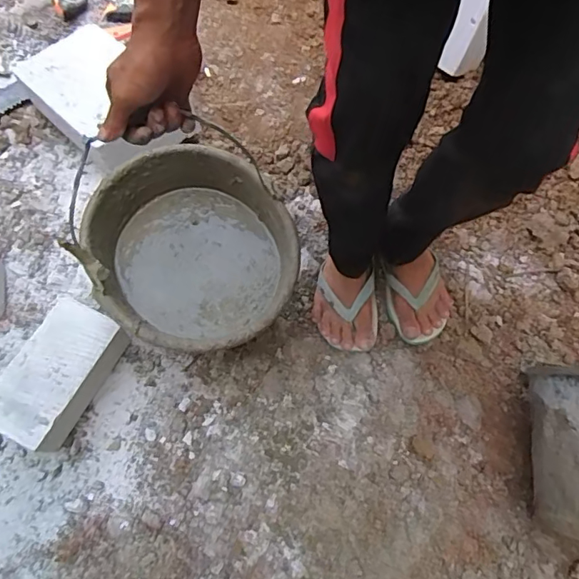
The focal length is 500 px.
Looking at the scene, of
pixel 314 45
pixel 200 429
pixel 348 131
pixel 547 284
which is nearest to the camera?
pixel 348 131

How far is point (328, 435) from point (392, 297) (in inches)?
9.69

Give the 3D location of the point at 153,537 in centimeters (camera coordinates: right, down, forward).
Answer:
(-18.3, 33.2, 68.9)

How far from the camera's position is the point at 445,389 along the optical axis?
0.809 metres

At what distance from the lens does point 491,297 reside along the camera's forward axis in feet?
2.920

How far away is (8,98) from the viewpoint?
1.038 m

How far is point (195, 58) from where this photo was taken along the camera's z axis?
0.481 meters

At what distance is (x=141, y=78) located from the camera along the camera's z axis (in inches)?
17.94

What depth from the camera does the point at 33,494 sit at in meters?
0.721

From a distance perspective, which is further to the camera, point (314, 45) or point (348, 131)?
point (314, 45)

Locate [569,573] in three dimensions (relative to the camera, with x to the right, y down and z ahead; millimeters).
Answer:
(379, 384, 685)

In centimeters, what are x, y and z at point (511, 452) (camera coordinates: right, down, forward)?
(34.2, 25.0, 77.4)

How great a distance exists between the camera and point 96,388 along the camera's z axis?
30.57 inches

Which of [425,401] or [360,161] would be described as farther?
[425,401]

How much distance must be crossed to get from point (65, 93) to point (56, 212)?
22.2 centimetres

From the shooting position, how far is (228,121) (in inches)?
40.27

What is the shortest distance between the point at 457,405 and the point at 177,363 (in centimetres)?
45.0

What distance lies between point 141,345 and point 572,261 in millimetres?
791

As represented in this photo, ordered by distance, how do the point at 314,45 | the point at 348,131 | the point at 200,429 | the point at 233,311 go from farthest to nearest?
the point at 314,45 > the point at 200,429 > the point at 233,311 > the point at 348,131

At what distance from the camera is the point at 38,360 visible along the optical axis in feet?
2.272

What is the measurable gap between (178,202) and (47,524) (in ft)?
1.580

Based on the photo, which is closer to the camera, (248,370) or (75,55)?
(248,370)

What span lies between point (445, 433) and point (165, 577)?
0.445 metres
